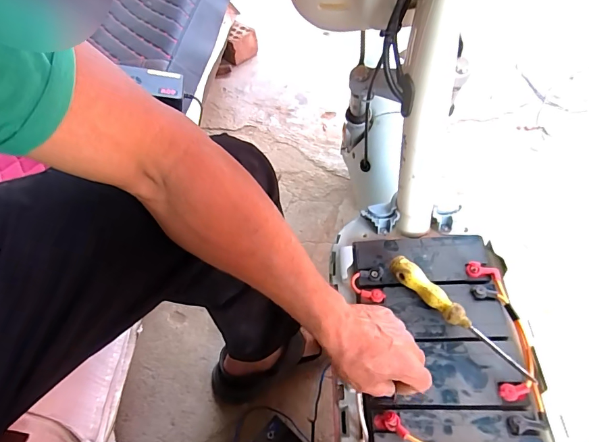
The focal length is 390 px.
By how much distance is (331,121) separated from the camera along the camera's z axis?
119.7 centimetres

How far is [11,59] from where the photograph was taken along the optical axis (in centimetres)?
19.8

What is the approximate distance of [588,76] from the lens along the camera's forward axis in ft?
4.609

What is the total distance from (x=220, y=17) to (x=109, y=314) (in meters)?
0.888

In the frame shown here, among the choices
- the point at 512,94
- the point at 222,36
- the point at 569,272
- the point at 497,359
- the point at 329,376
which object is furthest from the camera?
the point at 512,94

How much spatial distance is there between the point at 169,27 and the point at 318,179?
52.1 centimetres

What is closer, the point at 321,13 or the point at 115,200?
the point at 115,200

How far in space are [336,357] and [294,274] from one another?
0.347ft

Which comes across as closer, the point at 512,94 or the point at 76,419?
the point at 76,419

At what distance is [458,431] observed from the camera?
432 mm

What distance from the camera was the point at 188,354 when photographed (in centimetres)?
76.2

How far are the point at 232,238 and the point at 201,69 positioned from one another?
2.142 ft

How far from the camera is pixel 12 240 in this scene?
0.355m

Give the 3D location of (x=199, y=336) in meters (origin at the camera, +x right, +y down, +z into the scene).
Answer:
(-0.196, 0.236, 0.782)

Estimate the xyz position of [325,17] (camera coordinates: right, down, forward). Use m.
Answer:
(0.041, -0.274, 0.522)

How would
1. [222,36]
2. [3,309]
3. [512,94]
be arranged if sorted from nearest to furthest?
[3,309]
[222,36]
[512,94]

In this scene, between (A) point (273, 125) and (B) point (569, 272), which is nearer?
(B) point (569, 272)

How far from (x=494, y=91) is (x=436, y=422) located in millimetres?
1159

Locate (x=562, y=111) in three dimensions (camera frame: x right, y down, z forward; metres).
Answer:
(0.847, -0.348, 1.263)

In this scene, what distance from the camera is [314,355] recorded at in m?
0.743

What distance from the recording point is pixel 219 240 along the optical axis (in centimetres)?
32.7

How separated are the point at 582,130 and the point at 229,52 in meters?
1.145

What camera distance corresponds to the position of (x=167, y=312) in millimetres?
811
